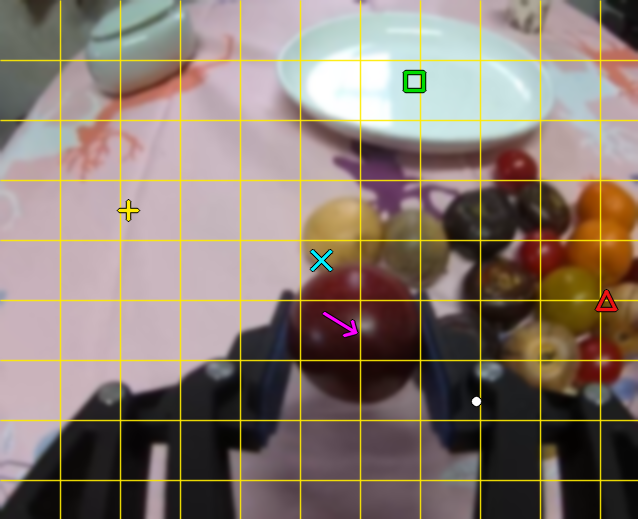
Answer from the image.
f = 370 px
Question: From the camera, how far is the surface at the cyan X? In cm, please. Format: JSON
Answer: {"value_cm": 20.3}

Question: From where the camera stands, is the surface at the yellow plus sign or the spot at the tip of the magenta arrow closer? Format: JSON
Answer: {"value": "spot at the tip of the magenta arrow"}

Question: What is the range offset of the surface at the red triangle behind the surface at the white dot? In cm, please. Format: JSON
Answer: {"value_cm": 8.5}

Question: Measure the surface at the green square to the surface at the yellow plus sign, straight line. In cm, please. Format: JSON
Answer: {"value_cm": 27.5}

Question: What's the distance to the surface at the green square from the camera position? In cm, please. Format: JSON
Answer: {"value_cm": 31.3}

